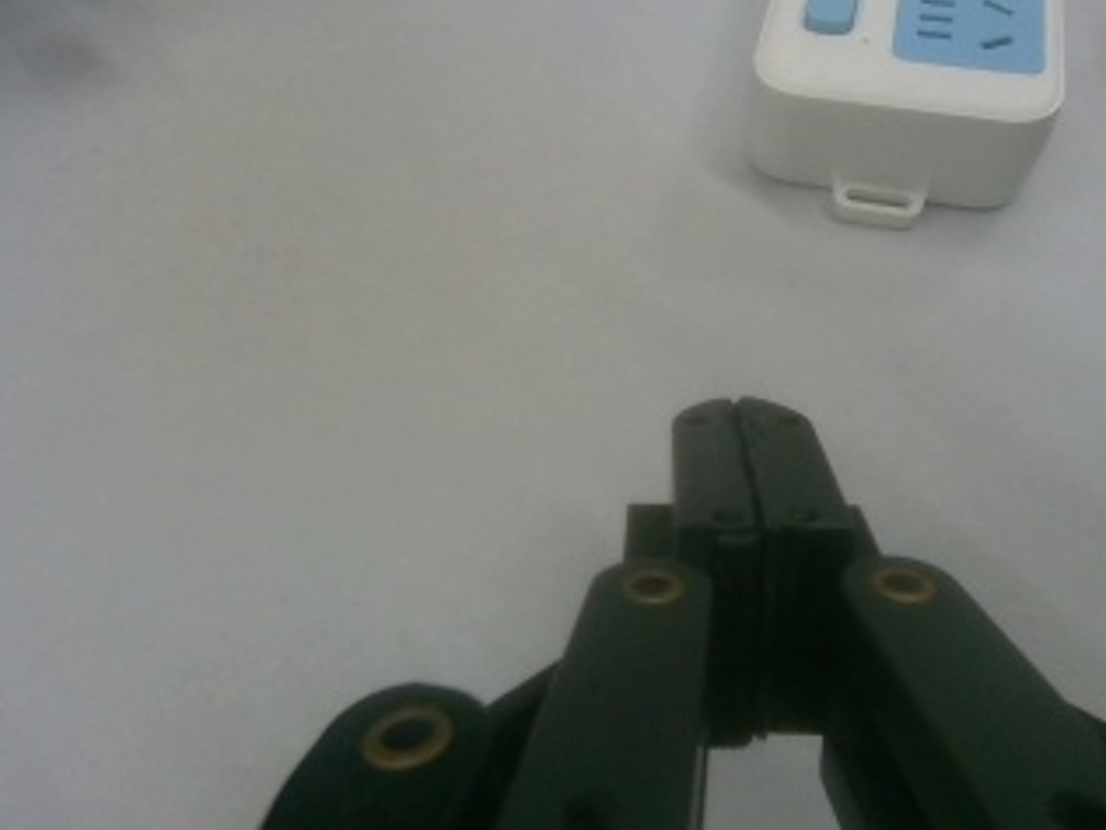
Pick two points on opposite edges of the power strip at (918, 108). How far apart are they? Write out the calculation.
True size ≈ 6.5 cm
Endpoints: (754, 108), (1055, 108)
Size in pixels = 1055 - 754 = 301 px
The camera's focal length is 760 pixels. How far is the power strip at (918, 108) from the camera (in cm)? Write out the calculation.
Depth = focal length × true size / size in pixels = 760 × 6.5 / 301 = 16.4 cm
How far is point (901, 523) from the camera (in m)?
0.148
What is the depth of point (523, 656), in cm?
13.7
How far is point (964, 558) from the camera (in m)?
0.144
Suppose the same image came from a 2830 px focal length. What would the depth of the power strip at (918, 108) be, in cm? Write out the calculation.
Depth = focal length × true size / size in pixels = 2830 × 6.5 / 301 = 61.1 cm
